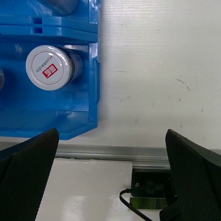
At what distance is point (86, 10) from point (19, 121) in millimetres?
220

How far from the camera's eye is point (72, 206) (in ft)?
1.408

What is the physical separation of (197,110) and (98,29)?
0.238m

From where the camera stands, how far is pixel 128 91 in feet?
1.145

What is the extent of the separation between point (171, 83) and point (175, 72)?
22mm

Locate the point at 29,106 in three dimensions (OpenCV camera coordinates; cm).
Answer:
(-16.3, -0.9, 37.0)

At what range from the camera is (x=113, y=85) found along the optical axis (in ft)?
1.143

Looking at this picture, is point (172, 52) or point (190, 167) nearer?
point (190, 167)

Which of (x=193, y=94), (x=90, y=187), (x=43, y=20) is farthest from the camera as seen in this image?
(x=90, y=187)

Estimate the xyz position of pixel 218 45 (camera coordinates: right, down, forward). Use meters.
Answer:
(0.195, -0.118, 0.313)

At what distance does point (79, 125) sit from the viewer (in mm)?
294

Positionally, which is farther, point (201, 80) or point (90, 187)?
point (90, 187)

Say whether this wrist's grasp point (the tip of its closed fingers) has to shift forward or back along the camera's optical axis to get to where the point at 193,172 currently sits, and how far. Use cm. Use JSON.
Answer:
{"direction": "back", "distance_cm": 5.8}

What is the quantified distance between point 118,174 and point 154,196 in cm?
10.3

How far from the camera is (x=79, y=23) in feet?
0.801

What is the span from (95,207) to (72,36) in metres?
0.377

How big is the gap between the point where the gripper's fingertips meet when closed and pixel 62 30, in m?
0.151

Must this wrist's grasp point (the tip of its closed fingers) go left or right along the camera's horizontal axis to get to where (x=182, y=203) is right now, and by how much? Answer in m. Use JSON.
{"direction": "right", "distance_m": 0.043}

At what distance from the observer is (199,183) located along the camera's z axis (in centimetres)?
8.4

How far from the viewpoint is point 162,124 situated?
36.2 cm

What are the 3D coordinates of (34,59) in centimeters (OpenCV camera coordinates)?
(-10.2, -6.9, 24.8)

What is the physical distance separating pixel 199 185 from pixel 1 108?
1.276ft

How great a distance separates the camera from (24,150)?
0.099m

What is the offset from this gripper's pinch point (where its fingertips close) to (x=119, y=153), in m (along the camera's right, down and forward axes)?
(0.018, 0.075, 0.240)

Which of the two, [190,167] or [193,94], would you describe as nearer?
[190,167]

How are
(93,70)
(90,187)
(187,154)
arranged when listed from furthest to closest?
(90,187) → (93,70) → (187,154)

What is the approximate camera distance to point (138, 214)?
0.334 meters
